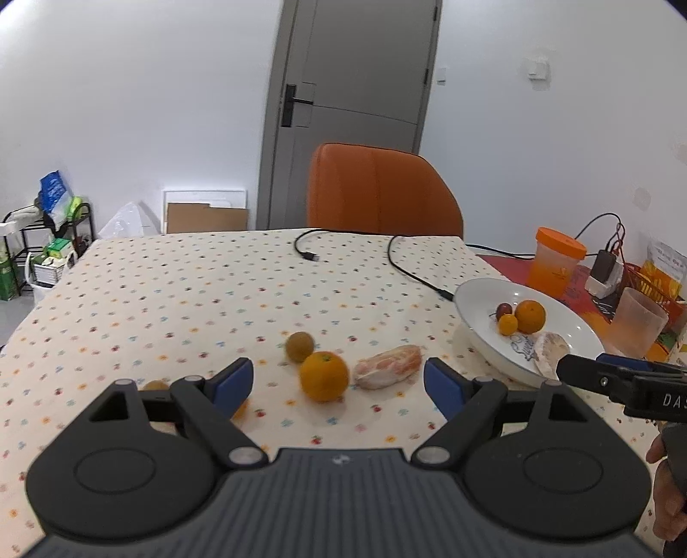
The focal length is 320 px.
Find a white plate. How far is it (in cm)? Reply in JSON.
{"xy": [481, 318], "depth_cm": 35.9}
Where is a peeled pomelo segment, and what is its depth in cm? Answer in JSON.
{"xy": [387, 366], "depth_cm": 25.4}
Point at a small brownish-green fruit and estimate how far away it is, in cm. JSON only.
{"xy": [299, 347], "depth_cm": 26.6}
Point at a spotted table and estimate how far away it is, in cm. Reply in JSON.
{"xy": [172, 301], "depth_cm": 32.0}
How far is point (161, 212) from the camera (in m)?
1.503
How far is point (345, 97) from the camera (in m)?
1.487
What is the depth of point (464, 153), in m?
1.346
